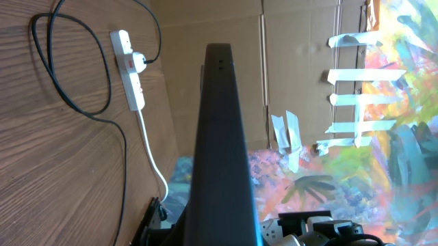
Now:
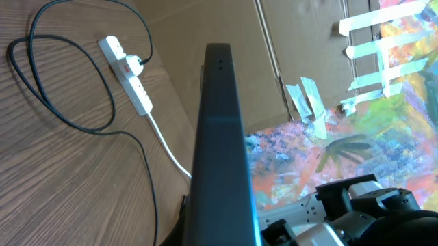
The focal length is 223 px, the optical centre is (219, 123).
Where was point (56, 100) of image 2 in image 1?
[61, 76]
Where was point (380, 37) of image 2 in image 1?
[360, 92]
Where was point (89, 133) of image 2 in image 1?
[84, 115]
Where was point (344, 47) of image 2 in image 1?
[329, 93]
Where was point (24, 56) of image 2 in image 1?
[43, 30]
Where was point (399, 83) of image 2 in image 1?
[369, 137]
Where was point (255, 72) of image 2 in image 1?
[246, 96]
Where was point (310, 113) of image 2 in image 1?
[287, 145]
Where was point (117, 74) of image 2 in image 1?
[119, 67]
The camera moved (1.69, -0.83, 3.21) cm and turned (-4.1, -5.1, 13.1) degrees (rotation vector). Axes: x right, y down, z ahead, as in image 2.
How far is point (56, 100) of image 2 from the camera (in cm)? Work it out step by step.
Match in image 1: (61, 76)
Lens distortion: small
With the camera's turn undone = (61, 76) rotated by (4.1, 5.1, -13.1) degrees = (80, 96)
Parallax in x = 80 - 56 = 24 px
Pixels from centre = 80 - 219 = -139 px
Depth = (focal length * move right - pixels from centre * move ahead) / parallax = (223 * 1.69 - (-139) * 3.21) / 24 = (376.87 - (-446.19)) / 24 = 823.06 / 24 = 34.3 cm
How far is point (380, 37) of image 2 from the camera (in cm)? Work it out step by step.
Match in image 1: (360, 92)
Lens distortion: small
With the camera's turn undone = (360, 92) rotated by (4.1, 5.1, -13.1) degrees = (379, 37)
Parallax in x = 379 - 380 = -1 px, too small to triangulate
Depth by eye ≈ 89.1 cm
